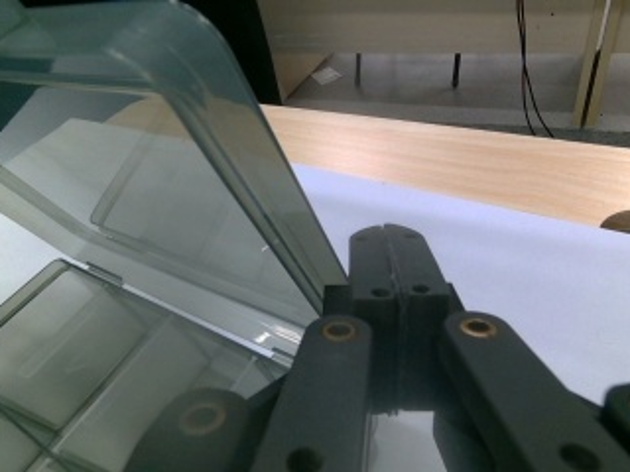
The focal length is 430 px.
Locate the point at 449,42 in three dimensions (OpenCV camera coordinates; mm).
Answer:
(409, -589, 1266)

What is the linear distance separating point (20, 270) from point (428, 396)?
32.6 centimetres

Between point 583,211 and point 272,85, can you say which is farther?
point 272,85

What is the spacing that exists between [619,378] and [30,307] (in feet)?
0.913

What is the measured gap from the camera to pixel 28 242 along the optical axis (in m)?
0.335

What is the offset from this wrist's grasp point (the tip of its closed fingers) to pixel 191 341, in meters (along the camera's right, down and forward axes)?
(-0.073, 0.043, 0.092)

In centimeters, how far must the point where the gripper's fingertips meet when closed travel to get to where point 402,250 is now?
1.3

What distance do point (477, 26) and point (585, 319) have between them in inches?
49.36

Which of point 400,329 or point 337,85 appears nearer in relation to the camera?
point 400,329

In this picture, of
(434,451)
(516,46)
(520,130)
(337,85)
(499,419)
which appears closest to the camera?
(499,419)

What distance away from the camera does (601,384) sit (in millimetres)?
163

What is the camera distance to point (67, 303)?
24.2 cm

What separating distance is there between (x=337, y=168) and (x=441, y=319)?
0.902 feet

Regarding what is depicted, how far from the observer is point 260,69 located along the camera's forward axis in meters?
1.209

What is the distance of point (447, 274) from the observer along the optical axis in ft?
0.717

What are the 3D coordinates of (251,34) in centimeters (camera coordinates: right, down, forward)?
(-16.8, -53.5, 114.1)

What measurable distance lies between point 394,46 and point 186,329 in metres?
1.360

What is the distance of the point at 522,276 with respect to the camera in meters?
0.206

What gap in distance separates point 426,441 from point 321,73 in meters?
2.030

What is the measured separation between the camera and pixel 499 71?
164.6 centimetres

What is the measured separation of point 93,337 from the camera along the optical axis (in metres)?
0.216

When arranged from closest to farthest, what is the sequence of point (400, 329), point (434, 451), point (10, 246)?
1. point (400, 329)
2. point (434, 451)
3. point (10, 246)

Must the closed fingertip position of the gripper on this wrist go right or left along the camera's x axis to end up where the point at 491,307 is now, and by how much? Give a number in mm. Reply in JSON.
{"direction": "right", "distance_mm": 68}

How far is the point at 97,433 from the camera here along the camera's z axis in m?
0.174

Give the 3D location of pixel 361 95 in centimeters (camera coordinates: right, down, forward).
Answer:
(19.7, -59.3, 179.0)

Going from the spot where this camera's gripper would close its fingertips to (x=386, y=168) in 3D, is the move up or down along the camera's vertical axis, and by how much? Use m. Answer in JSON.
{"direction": "up", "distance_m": 0.059}
